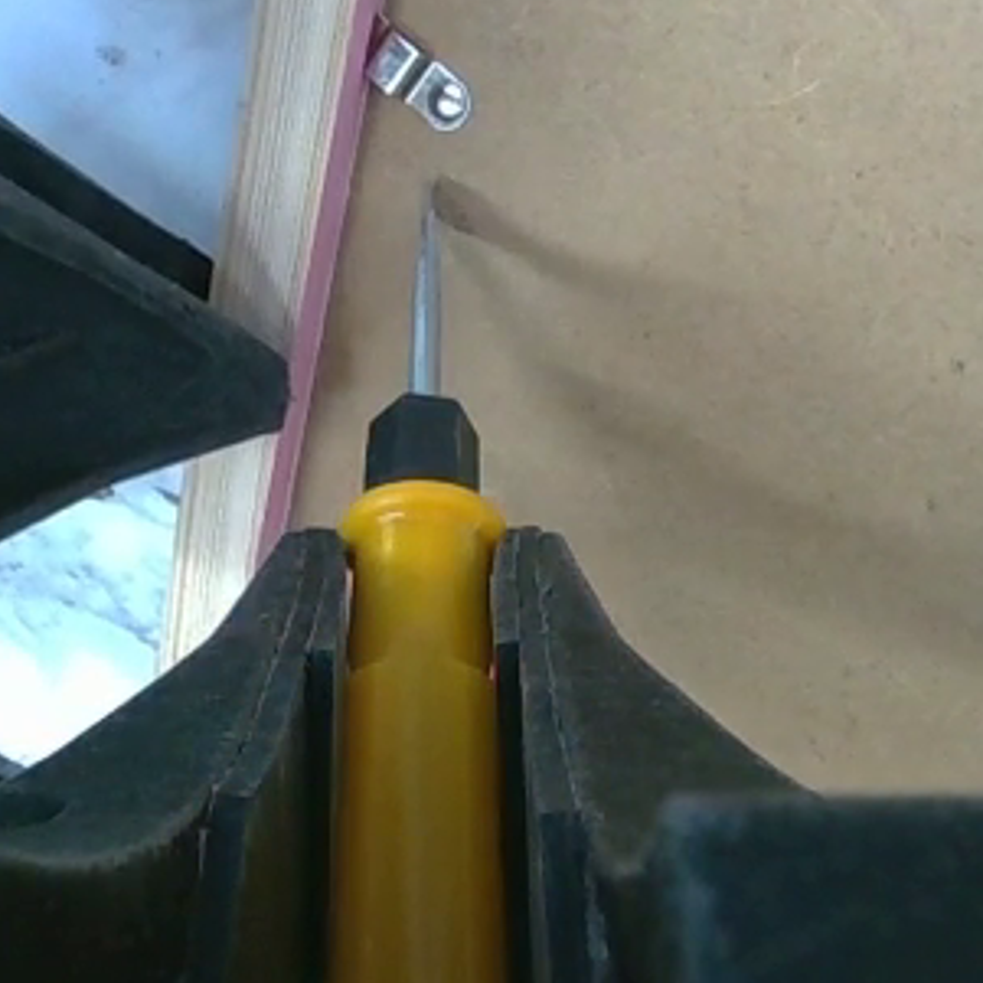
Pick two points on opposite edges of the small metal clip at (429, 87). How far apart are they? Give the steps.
Physical span ≈ 1.6 cm
Endpoints: (378, 53), (469, 115)
Span in pixels = √((469 − 378)² + (115 − 53)²) = 110 px
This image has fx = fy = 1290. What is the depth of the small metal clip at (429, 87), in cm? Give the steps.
Depth = focal length × physical span / span in pixels = 1290 × 1.6 / 110 = 18.8 cm
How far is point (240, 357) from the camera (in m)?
0.178
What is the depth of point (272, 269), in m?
0.189
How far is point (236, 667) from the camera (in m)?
0.101
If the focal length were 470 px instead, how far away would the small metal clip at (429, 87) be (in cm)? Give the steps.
Depth = focal length × physical span / span in pixels = 470 × 1.6 / 110 = 6.8 cm
